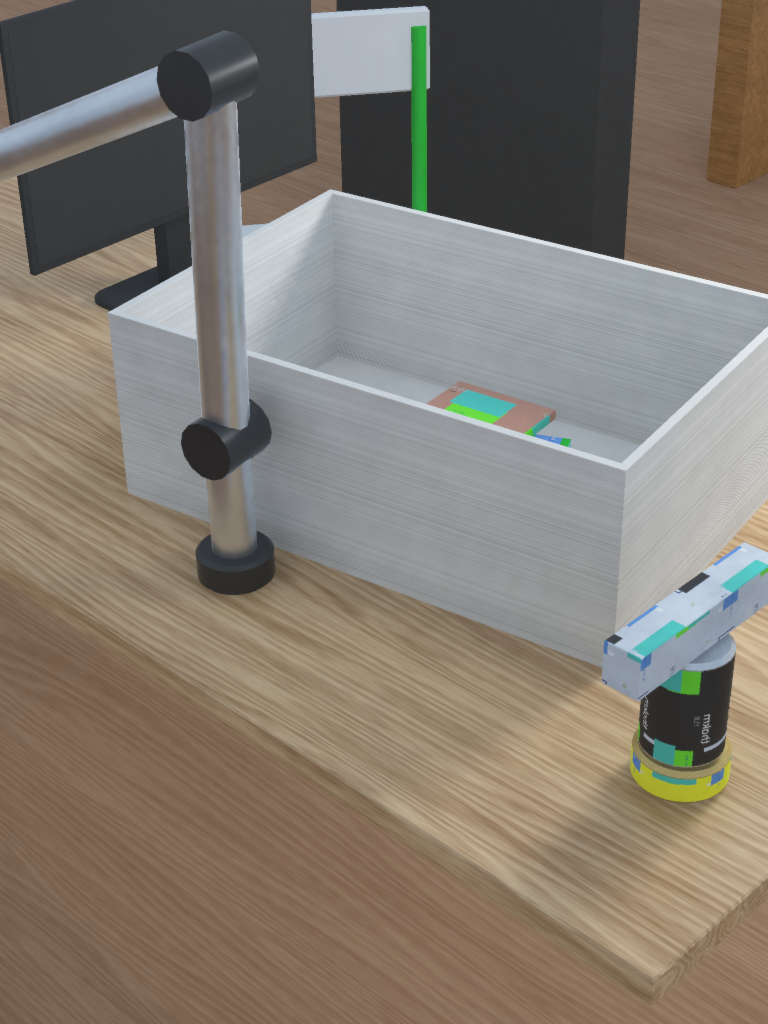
### Can you see whether pixel (660, 598) or the box at (686, 623) is farther from the camera?
pixel (660, 598)

### How far does the can at (690, 710) lie from the point of view of this shot (cm)?
142 centimetres

### Pixel (330, 760) and pixel (102, 401): which of them is farther from the lens?
pixel (102, 401)

### Estimate the distance between the camera and pixel (239, 934). [cm]
235 centimetres

### For this image, determine the depth of pixel (706, 649). [cm]
141 centimetres

### Tell me how far into the scene pixel (373, 559) sits, measured from the camera. [cm]
174 centimetres

### What distance separates pixel (382, 302) from the camera (cm)?
210 centimetres

